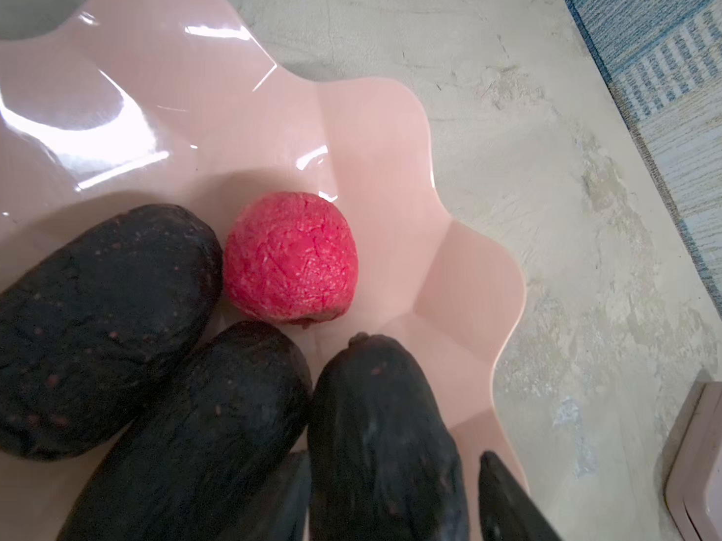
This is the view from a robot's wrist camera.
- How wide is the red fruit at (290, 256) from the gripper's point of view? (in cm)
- Approx. 5.0 cm
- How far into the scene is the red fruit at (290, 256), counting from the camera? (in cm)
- Approx. 11.8 cm
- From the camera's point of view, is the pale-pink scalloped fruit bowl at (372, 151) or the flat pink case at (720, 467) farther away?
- The flat pink case
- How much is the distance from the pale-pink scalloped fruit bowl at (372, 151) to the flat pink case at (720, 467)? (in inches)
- Approx. 14.6 in
